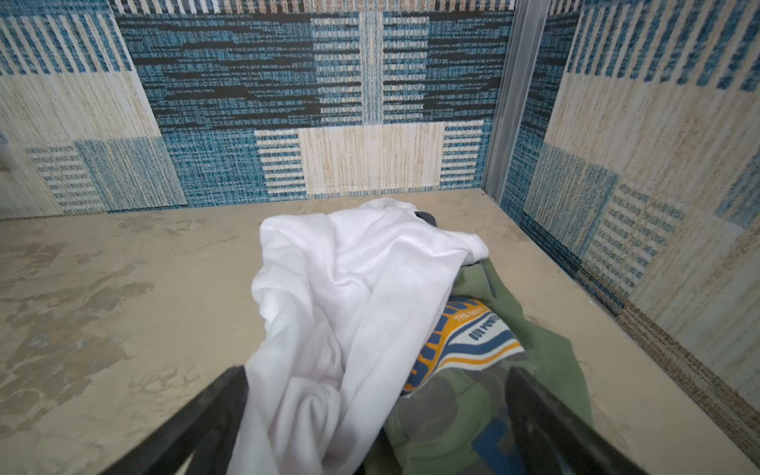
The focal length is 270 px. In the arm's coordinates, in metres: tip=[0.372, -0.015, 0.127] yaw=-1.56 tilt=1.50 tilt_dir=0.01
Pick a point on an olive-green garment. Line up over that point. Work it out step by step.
Olive-green garment: pixel (447, 424)
Going straight down, the gripper lands at: (376, 466)
Gap right in the picture ≈ 0.030 m
Gap up in the picture ≈ 0.001 m
Picture right, in the arm's axes = (cos(yaw), sin(yaw)) = (cos(-1.56), sin(-1.56)) = (0.011, -1.000)
Picture up, in the arm's axes = (-sin(yaw), cos(yaw)) = (1.000, 0.011)
Move = gap right × picture right + gap up × picture up = 0.030 × (0.011, -1.000) + 0.001 × (1.000, 0.011) = (0.001, -0.030) m
New position = tip + move = (0.372, -0.015) + (0.001, -0.030) = (0.373, -0.045) m
Distance to move = √(0.001² + (-0.030)²) = 0.030 m
Lined up to begin with (within 0.02 m)? 0.030 ≥ 0.02, so no
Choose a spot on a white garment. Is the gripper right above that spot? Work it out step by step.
White garment: pixel (352, 285)
Going straight down, the gripper lands at: (376, 466)
Gap right in the picture ≈ -0.016 m
Gap up in the picture ≈ 0.102 m
Picture right, in the arm's axes = (cos(yaw), sin(yaw)) = (cos(-1.56), sin(-1.56)) = (0.011, -1.000)
Picture up, in the arm's axes = (-sin(yaw), cos(yaw)) = (1.000, 0.011)
Move = gap right × picture right + gap up × picture up = -0.016 × (0.011, -1.000) + 0.102 × (1.000, 0.011) = (0.102, 0.017) m
New position = tip + move = (0.372, -0.015) + (0.102, 0.017) = (0.474, 0.002) m
Distance to move = √(0.102² + 0.017²) = 0.103 m
Lined up (within 0.02 m)? 0.103 ≥ 0.02, so no
